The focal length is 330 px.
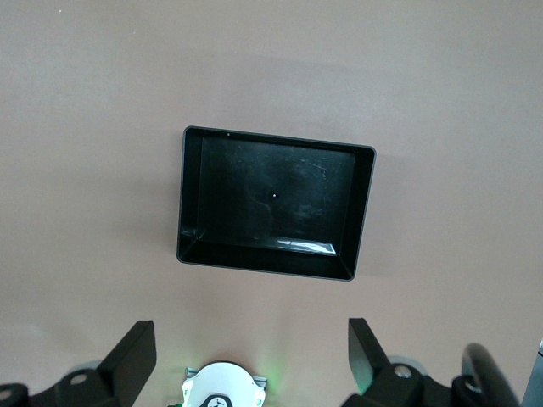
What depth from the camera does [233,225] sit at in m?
0.68

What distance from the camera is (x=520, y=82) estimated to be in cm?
60.0

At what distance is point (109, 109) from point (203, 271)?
0.37m

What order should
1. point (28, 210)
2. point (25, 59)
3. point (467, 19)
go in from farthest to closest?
point (28, 210), point (25, 59), point (467, 19)

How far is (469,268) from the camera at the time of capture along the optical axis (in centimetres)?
67.9

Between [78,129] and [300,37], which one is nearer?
[300,37]

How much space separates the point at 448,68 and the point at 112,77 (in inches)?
24.77

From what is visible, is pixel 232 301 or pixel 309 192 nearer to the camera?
pixel 309 192

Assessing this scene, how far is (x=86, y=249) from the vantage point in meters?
0.69

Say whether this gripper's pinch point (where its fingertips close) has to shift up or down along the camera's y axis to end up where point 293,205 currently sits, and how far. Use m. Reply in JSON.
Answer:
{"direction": "up", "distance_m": 0.058}

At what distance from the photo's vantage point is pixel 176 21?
0.60 meters

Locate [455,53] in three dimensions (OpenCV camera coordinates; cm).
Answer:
(33.1, -27.6, 59.3)

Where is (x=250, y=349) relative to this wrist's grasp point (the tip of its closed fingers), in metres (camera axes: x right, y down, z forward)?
(-0.041, 0.266, 0.571)

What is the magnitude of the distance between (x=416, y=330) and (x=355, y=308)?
14.4cm

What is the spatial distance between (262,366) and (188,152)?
507 mm

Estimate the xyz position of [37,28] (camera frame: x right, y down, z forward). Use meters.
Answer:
(-0.439, -0.328, 0.606)

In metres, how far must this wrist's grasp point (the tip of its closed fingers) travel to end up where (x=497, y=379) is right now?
0.14

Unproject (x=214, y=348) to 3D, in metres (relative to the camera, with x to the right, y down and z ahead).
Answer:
(-0.134, 0.323, 0.736)

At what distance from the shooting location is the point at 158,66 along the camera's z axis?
2.015 ft

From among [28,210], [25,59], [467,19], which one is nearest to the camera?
[467,19]

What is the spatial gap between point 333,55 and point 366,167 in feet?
0.71

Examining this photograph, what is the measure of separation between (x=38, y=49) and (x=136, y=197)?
32.6cm

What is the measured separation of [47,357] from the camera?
754 millimetres

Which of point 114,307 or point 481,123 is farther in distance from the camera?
point 114,307

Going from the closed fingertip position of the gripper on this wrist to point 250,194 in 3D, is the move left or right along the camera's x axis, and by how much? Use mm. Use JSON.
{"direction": "left", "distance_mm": 35}

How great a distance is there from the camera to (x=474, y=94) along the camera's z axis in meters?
0.61

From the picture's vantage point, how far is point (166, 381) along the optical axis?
2.486ft
